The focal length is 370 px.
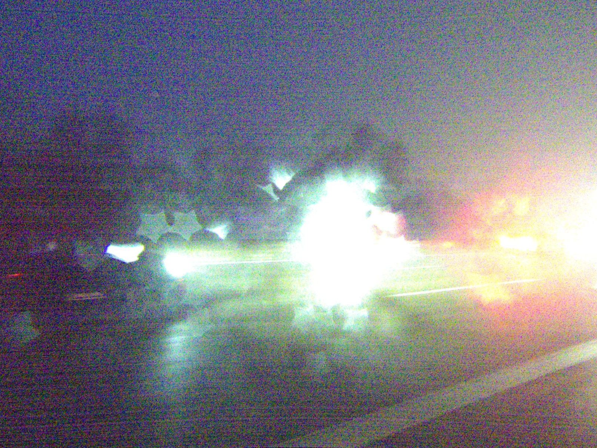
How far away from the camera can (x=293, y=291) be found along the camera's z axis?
8179 mm

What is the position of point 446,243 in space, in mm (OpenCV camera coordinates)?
(9257, 1146, 22928)

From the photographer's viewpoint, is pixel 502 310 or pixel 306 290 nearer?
pixel 502 310

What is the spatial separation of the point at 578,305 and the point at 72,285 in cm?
939

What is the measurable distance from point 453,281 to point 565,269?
6.45 m

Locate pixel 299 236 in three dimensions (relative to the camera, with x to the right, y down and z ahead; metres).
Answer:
(0.03, 0.56, 17.03)

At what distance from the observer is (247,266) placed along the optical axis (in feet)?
40.4

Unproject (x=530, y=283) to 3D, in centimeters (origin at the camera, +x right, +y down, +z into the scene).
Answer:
(637, 157, 1008)

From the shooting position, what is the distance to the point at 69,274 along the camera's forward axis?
19.4 feet

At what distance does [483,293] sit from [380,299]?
2.73 metres

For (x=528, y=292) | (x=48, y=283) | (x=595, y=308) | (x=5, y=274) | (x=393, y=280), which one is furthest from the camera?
(x=393, y=280)

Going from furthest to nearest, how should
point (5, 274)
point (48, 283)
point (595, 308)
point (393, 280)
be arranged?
point (393, 280) > point (595, 308) > point (48, 283) > point (5, 274)

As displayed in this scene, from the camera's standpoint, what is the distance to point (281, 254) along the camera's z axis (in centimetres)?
1636

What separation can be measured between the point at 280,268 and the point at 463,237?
16.4m

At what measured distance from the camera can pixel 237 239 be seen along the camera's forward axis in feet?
51.2

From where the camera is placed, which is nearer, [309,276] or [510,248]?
[309,276]

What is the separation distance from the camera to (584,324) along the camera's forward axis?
19.0ft

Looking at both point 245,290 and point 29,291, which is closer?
point 29,291

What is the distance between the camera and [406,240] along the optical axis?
21.0 m

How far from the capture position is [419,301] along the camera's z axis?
744 centimetres

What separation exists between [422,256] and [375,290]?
1040 centimetres

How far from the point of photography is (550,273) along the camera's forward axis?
12.0m

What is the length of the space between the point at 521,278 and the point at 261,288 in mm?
7997
